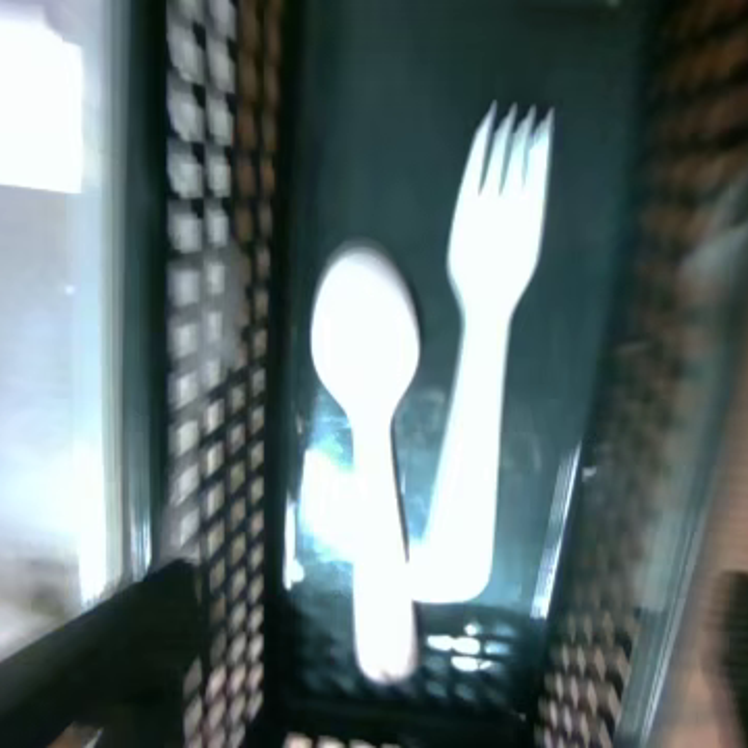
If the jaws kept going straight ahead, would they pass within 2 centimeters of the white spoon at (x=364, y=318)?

nope

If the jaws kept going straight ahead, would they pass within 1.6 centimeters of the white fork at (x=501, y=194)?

nope

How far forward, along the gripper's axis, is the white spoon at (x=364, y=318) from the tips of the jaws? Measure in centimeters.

12.9

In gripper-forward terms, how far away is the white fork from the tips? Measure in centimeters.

13.7

